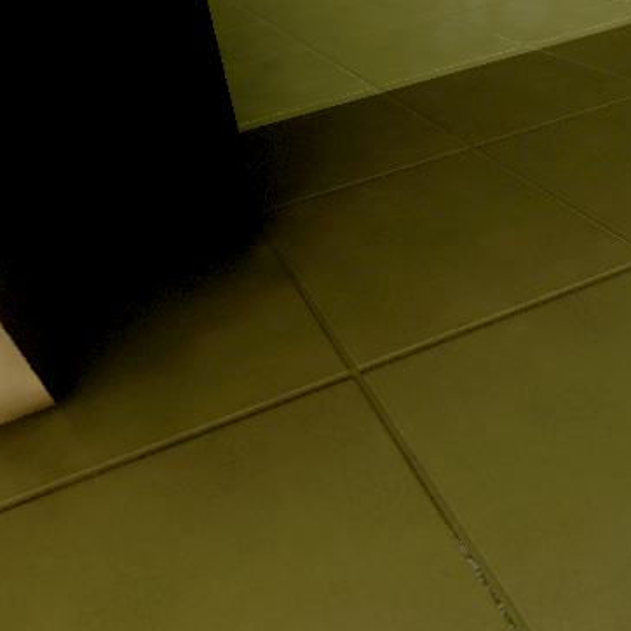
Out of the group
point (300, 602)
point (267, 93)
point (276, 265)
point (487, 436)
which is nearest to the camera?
point (300, 602)

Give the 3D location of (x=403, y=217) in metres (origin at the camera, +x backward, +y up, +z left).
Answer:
(-1.04, 0.18, -0.16)

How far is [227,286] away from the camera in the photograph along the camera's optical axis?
0.95m

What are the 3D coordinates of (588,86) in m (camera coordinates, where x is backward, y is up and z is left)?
(-1.39, 0.56, -0.67)

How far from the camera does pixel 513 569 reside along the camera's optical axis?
507 millimetres

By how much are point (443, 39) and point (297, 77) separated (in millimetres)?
507

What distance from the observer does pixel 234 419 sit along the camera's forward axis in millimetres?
711

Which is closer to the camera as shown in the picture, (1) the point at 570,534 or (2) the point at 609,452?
(1) the point at 570,534

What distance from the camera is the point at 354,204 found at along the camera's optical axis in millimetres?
1101

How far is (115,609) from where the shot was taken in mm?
537

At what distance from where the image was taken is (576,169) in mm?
1081

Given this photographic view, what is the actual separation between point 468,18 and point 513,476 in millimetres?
1894

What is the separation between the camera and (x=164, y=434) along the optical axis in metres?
0.71

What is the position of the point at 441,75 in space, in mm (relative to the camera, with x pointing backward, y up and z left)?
(-1597, 660, -355)

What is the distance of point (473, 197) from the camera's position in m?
1.06

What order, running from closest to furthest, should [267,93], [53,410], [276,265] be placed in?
[53,410] < [276,265] < [267,93]

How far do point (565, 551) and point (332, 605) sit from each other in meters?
0.23

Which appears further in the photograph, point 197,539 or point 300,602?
point 197,539

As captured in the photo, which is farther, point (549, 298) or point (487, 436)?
point (549, 298)

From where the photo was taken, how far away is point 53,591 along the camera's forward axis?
0.56 meters

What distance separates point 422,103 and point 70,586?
4.33ft

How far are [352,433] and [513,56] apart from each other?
1.41 m

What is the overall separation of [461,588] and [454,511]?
81 millimetres
